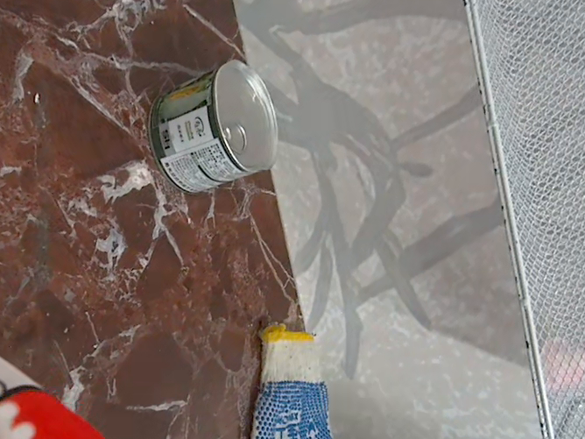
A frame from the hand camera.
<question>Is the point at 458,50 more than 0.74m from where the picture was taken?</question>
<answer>no</answer>
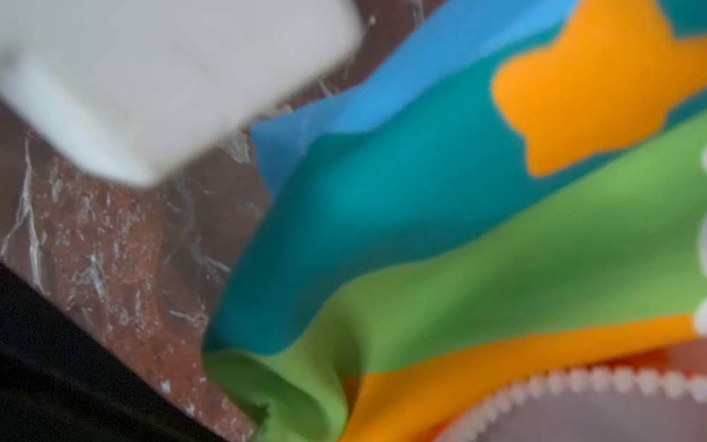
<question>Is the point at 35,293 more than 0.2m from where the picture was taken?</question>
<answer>no</answer>
